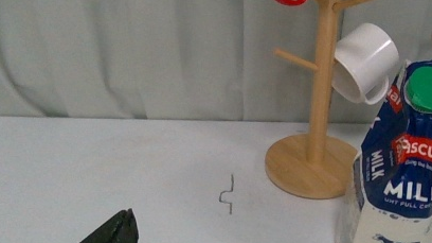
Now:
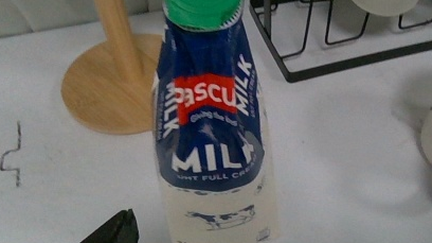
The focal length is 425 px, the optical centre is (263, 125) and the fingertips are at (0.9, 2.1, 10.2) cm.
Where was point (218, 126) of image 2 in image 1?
[419, 171]
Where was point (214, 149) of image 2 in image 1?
[412, 185]
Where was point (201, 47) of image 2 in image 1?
[422, 121]
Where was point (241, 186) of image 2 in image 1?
[421, 218]
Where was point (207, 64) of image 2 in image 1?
[422, 131]
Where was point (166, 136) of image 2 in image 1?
[374, 179]
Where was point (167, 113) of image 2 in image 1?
[374, 167]
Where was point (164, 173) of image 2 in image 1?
[372, 199]
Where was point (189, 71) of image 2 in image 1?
[412, 134]
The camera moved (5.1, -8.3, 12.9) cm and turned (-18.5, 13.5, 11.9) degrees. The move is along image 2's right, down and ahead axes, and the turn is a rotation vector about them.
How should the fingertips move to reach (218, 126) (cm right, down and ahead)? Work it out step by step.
In image 1: (419, 171)
Lens distortion: small
With the camera's turn undone = (419, 171) rotated by (18.5, -13.5, -11.9) degrees = (307, 11)
Disparity in y = 11 - 126 = -115 px
Pixels from centre = 11 - 125 = -114 px
Depth = (focal length * move down - pixels from centre * move ahead) / disparity = (425 * (-8.3) - (-114) * 12.9) / (-115) = (-3527.5 - (-1470.6)) / (-115) = -2056.9 / (-115) = 17.9 cm
Right of the camera = (x - centre x) * depth / focal length = (218 - 263) * 17.9 / 425 = -1.9 cm
Down from the camera = (y - centre y) * depth / focal length = (126 - 125) * 17.9 / 425 = 0.0 cm
Offset = (right, down, depth) - fingertips = (-1.9, 0.0, 17.9) - (0.9, 2.1, 10.2) = (-2.8, -2.1, 7.7) cm
Between the fingers? no
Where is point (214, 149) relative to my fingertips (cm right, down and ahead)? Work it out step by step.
In image 1: (412, 185)
Lens distortion: small
With the camera's turn undone = (412, 185) rotated by (18.5, -13.5, -11.9) degrees = (302, 26)
Disparity in y = 26 - 149 = -123 px
Pixels from centre = 26 - 125 = -99 px
Depth = (focal length * move down - pixels from centre * move ahead) / disparity = (425 * (-8.3) - (-99) * 12.9) / (-123) = (-3527.5 - (-1277.1)) / (-123) = -2250.4 / (-123) = 18.3 cm
Right of the camera = (x - centre x) * depth / focal length = (214 - 263) * 18.3 / 425 = -2.1 cm
Down from the camera = (y - centre y) * depth / focal length = (149 - 125) * 18.3 / 425 = 1.0 cm
Offset = (right, down, depth) - fingertips = (-2.1, 1.0, 18.3) - (0.9, 2.1, 10.2) = (-3.0, -1.1, 8.1) cm
Between the fingers? no
